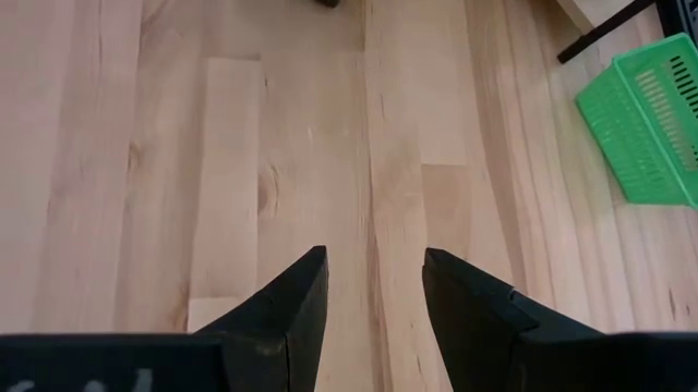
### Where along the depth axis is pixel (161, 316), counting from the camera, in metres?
0.240

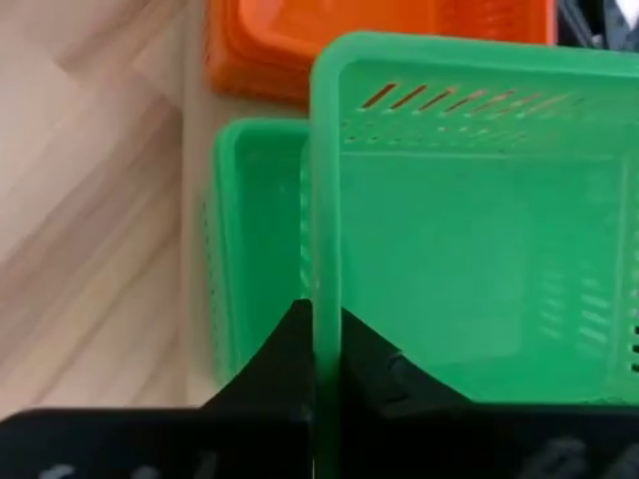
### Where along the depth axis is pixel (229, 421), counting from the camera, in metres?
0.034

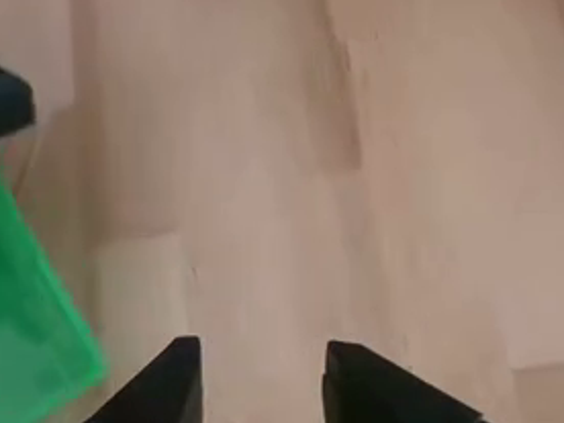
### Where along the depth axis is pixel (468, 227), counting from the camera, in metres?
0.320

